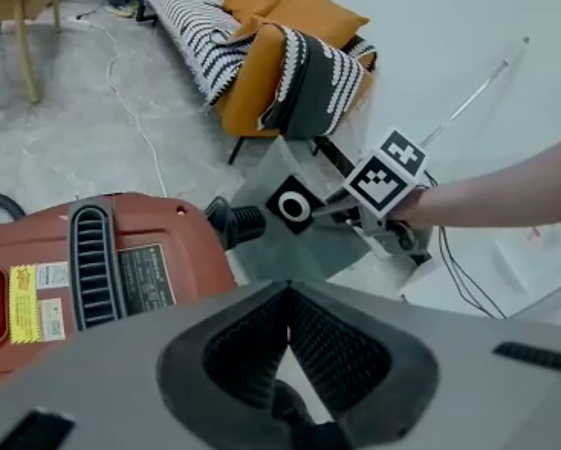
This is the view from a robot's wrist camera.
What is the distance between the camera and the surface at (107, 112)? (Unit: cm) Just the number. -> 73.7
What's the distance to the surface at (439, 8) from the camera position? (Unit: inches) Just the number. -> 24.2
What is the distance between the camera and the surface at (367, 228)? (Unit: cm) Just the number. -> 29.1
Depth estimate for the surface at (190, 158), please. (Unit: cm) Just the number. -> 83.6
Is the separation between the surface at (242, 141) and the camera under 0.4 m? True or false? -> False
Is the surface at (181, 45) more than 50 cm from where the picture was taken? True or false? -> True
